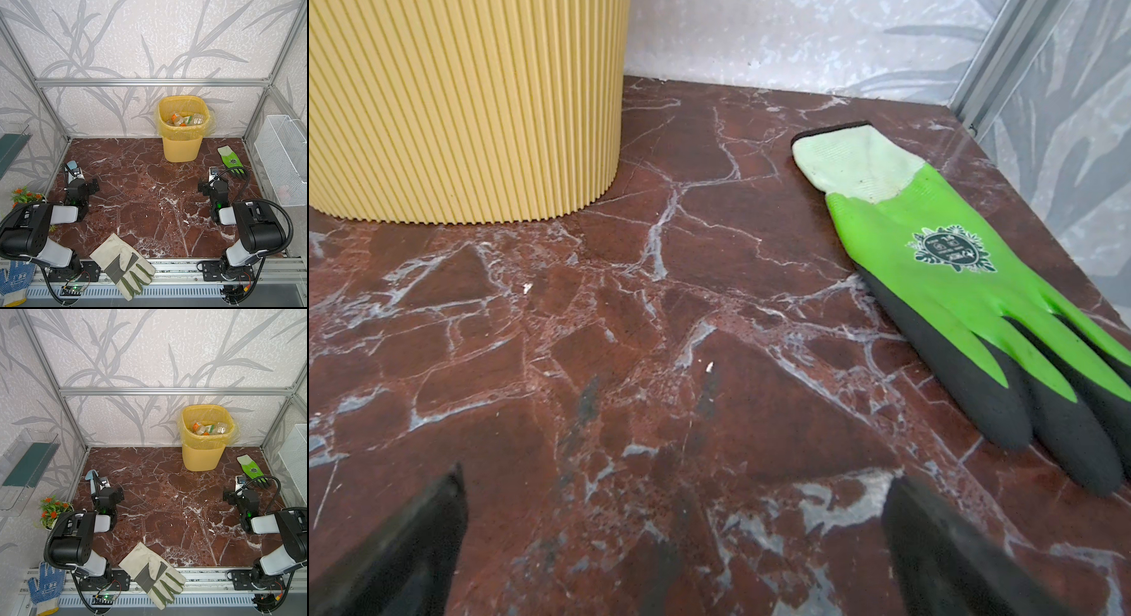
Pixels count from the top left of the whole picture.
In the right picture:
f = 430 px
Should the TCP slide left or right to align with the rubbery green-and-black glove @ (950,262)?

right

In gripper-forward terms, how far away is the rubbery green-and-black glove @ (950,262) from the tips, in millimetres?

about 148 millimetres

